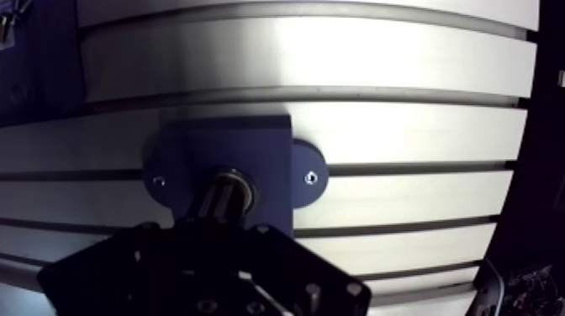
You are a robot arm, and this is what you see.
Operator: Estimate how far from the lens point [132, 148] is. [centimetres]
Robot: about 19.8 centimetres
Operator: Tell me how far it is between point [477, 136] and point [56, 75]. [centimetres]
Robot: about 27.1 centimetres
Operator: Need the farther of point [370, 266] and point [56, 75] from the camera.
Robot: point [370, 266]
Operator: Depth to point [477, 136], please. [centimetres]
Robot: about 19.4 centimetres
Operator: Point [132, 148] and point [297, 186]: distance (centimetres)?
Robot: about 11.1 centimetres
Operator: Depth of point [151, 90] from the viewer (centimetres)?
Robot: about 18.1 centimetres
